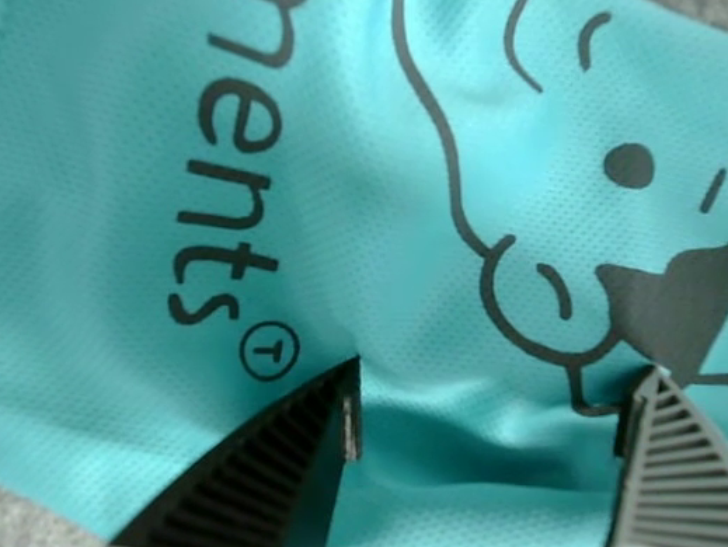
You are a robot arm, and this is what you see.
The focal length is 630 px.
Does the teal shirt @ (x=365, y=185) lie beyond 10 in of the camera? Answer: No.
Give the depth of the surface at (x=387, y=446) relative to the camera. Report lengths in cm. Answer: About 12.7 cm.
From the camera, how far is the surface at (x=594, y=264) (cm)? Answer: About 12.1 cm.
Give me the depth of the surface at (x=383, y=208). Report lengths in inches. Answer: About 4.6 in.
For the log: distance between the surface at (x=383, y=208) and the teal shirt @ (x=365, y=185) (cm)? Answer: About 0.5 cm.
